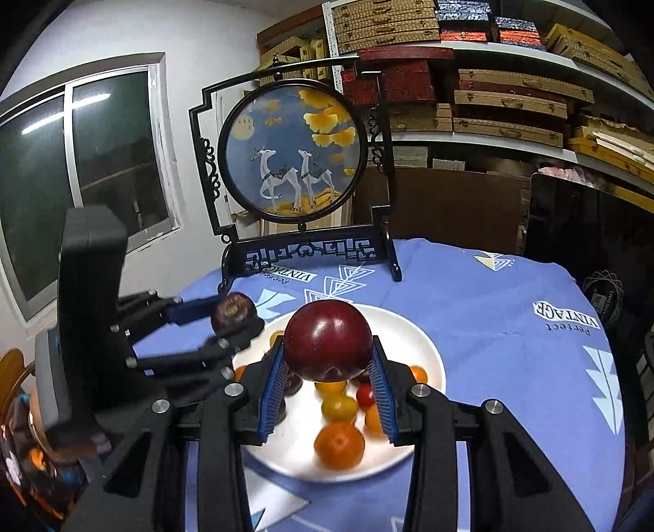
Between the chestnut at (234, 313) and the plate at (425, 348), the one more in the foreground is the chestnut.
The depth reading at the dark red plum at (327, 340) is 0.104 m.
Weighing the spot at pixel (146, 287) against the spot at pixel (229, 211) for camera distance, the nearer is the spot at pixel (146, 287).
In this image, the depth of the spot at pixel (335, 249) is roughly 0.545 m.
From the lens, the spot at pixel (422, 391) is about 0.076 m away.
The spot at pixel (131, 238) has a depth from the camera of 1.048 m.
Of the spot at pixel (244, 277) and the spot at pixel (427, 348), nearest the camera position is the spot at pixel (427, 348).
